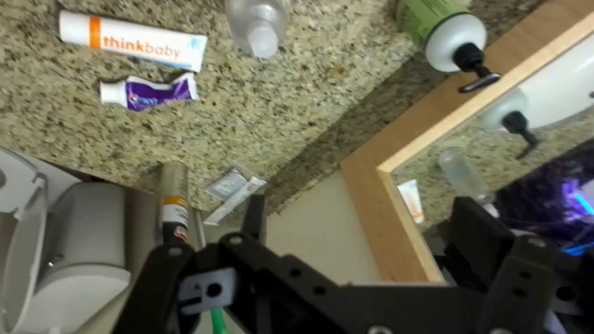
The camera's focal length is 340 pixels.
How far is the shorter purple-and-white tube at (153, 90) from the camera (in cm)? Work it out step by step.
Actual size: about 12.8 cm
Edge pixels: (100, 99), (196, 83)
Size in pixels = sqrt((196 - 100)^2 + (99 - 83)^2) = 97 px
Distance = focal length * actual size / size in pixels = 340 * 12.8 / 97 = 44.9 cm
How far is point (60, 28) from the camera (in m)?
0.379
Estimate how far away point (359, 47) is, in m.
0.507
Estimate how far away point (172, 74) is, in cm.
48.5
